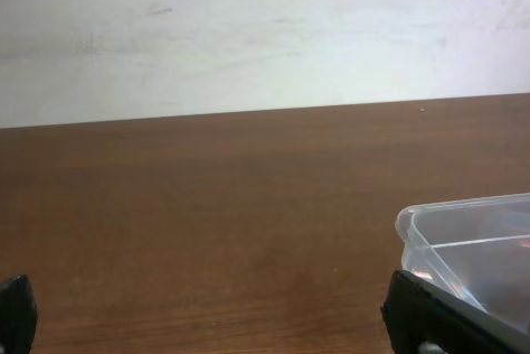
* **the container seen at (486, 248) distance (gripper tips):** 25.8 cm
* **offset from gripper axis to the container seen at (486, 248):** right 19.7 cm / down 9.6 cm
